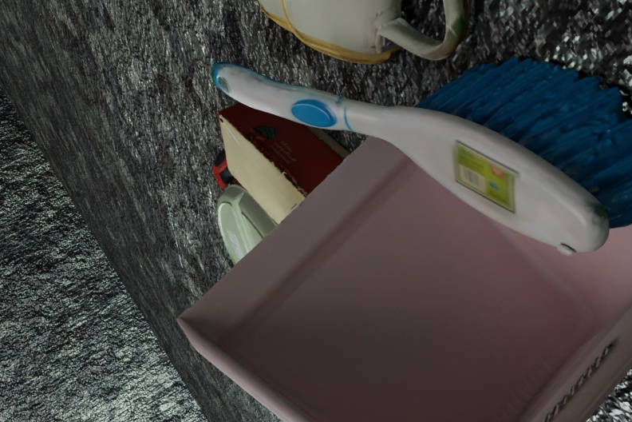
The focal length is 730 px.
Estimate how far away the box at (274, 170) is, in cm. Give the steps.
Edge pixels: (220, 110), (306, 196)
True size ~ 11.4 cm
Size in the image = sqrt((306 - 220)**2 + (196 - 110)**2) = 122 px
Depth = focal length * true size / size in the image = 730 * 11.4 / 122 = 68.2 cm
